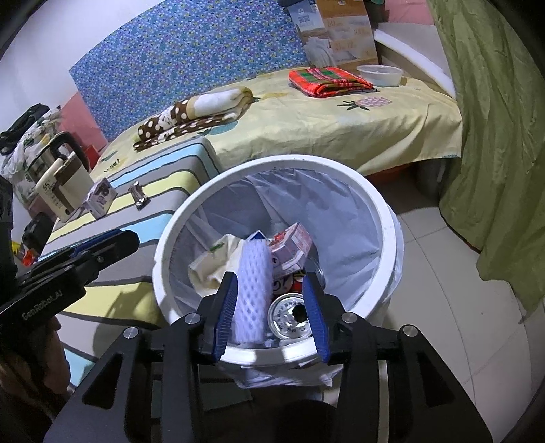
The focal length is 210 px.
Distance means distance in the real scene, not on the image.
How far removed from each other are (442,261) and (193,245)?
811mm

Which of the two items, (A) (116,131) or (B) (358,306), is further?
(A) (116,131)

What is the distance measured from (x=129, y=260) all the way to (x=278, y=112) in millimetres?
590

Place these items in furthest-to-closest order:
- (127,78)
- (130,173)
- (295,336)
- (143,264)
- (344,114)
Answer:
(127,78) > (344,114) > (130,173) > (143,264) > (295,336)

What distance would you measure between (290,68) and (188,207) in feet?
4.52

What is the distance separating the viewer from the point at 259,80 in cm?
107.3

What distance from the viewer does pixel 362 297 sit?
129mm

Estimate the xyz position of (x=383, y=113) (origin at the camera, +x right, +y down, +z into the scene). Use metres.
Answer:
(0.324, -0.314, 0.490)

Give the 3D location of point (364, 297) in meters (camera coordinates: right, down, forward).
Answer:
(0.064, 0.052, 0.128)

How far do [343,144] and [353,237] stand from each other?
0.39m

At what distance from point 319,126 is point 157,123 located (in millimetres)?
625

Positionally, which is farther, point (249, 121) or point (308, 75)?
point (308, 75)

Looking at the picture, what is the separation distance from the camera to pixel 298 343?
0.12 meters

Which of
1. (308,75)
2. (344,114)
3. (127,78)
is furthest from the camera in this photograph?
(127,78)

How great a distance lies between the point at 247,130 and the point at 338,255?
461mm

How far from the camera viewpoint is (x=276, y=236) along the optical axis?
309 mm

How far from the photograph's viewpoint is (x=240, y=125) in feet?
1.99

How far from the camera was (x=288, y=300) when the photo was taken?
190mm

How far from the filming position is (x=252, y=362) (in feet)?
0.38

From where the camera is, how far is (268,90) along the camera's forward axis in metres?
0.86

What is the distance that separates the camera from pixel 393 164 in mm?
555

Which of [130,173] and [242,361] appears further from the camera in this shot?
[130,173]

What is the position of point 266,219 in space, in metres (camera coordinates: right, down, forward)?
(-0.010, -0.004, 0.328)
